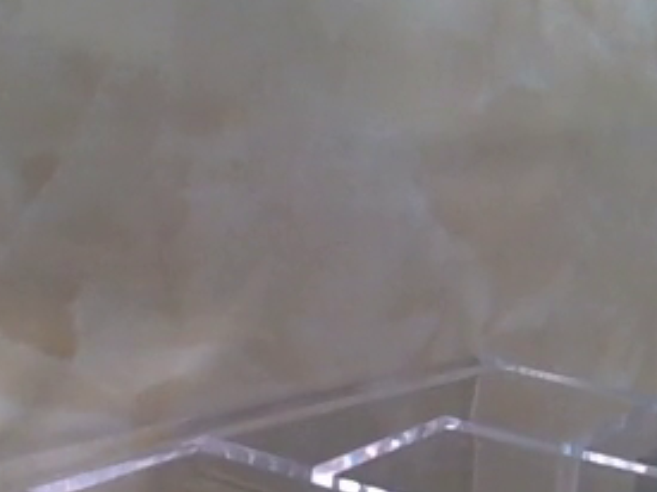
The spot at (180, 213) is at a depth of 120 millimetres.
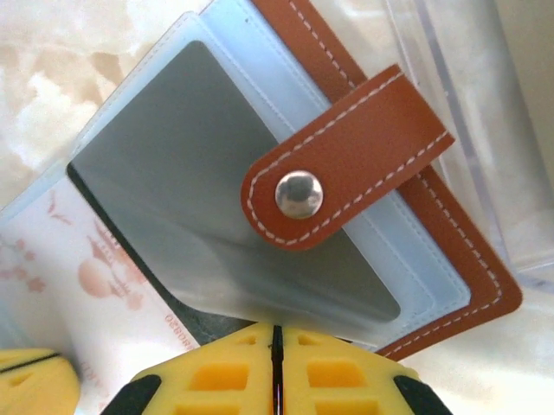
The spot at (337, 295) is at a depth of 87 millimetres.
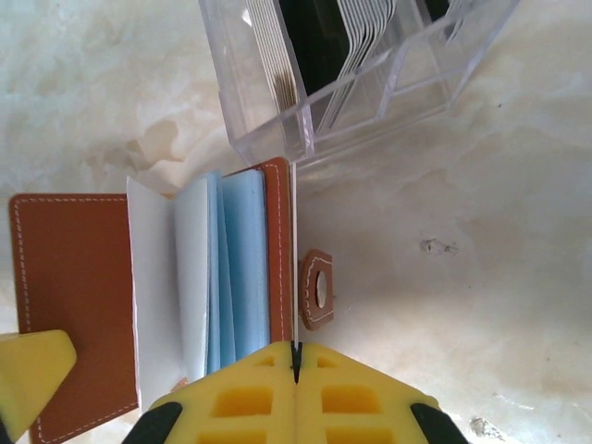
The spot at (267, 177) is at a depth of 140 millimetres.
